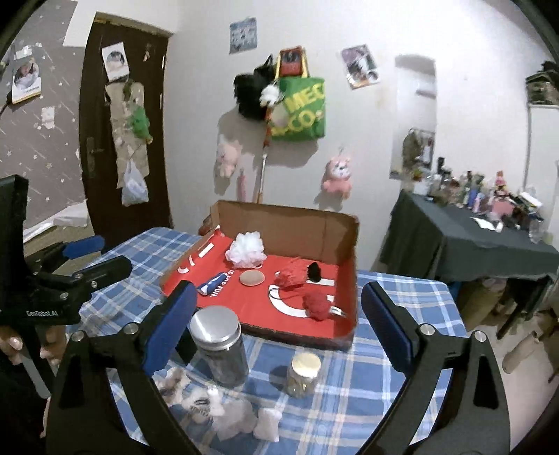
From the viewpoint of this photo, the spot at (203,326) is 20.6 centimetres away.
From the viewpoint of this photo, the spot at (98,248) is 18.8 centimetres away.
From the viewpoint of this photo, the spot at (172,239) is 63.1 centimetres away.
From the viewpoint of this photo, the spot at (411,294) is 41.0 centimetres away.
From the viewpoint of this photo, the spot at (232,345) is 20.2 centimetres away.
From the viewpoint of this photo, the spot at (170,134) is 153.9 centimetres away.
